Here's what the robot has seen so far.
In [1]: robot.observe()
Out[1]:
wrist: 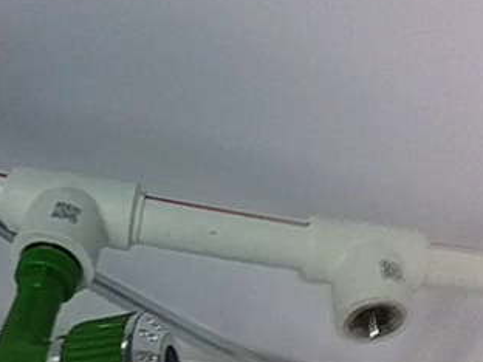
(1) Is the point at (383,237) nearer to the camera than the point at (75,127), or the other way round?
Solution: the point at (383,237)
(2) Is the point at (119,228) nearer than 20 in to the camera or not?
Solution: yes
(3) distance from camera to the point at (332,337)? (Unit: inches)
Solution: 24.9 in
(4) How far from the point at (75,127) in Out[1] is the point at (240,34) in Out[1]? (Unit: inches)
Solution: 10.7 in
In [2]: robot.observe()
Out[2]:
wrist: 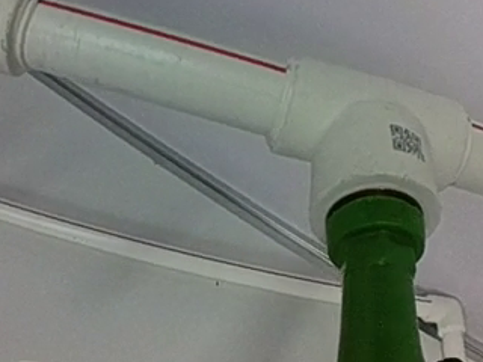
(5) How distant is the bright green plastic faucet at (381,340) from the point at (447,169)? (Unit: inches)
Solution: 2.8 in
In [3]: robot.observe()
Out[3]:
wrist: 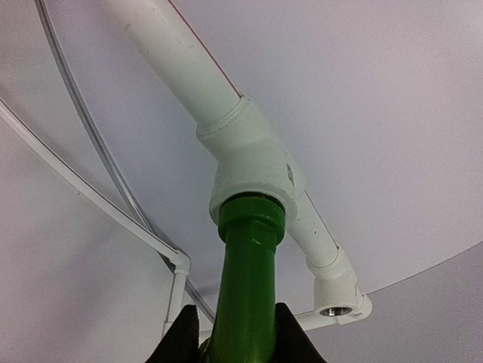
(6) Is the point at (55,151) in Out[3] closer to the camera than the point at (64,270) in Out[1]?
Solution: no
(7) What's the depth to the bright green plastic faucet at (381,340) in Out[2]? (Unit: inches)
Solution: 4.4 in
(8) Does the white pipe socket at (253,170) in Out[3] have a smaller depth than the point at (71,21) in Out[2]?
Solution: yes
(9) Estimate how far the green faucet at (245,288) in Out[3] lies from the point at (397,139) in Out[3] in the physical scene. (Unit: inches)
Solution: 17.0 in
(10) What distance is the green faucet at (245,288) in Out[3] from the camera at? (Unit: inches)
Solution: 3.1 in
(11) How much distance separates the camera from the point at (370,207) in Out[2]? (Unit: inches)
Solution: 5.3 in
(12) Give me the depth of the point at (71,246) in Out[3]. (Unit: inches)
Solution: 14.6 in
